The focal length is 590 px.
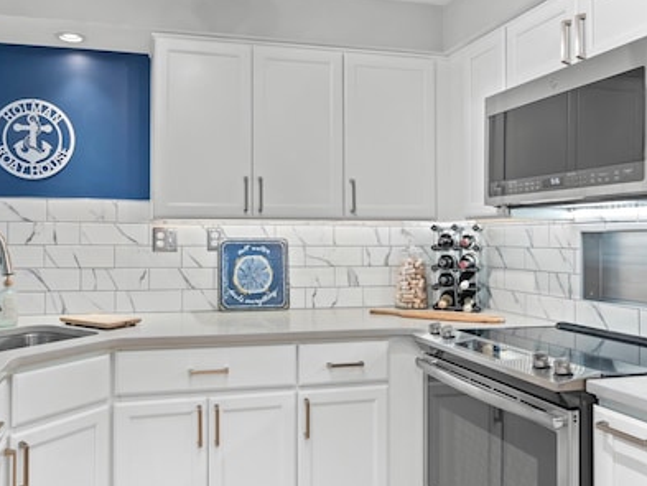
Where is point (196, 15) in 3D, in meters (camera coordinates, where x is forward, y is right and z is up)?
(2.50, -0.55, 0.97)

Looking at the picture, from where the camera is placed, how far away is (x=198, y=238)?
2.82m

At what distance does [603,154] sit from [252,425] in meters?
1.51

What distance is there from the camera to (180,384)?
2133 mm

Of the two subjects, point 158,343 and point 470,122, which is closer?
point 158,343

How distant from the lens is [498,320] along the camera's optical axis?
8.45 ft

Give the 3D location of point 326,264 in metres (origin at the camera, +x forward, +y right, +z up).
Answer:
(3.01, 0.01, -0.11)

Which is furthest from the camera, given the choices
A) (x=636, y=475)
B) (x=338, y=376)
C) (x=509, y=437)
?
(x=338, y=376)

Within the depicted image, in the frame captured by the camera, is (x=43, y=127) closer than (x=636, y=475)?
No

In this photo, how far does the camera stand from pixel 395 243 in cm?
313

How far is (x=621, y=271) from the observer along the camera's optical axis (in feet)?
7.83

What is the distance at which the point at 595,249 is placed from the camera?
8.18ft

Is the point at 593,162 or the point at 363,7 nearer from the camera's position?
the point at 593,162

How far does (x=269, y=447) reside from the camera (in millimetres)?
2239

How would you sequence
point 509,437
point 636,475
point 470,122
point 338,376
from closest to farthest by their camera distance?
point 636,475 → point 509,437 → point 338,376 → point 470,122

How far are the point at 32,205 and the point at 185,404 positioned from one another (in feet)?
3.94

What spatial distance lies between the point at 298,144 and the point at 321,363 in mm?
977

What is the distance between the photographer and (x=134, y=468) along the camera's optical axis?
207 cm

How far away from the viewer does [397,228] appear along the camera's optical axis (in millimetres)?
3135

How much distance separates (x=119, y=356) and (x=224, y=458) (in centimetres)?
54

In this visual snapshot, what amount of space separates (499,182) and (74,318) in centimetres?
180

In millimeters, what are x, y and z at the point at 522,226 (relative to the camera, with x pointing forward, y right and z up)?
(2863, 918, 78)

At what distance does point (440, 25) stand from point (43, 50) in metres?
1.88
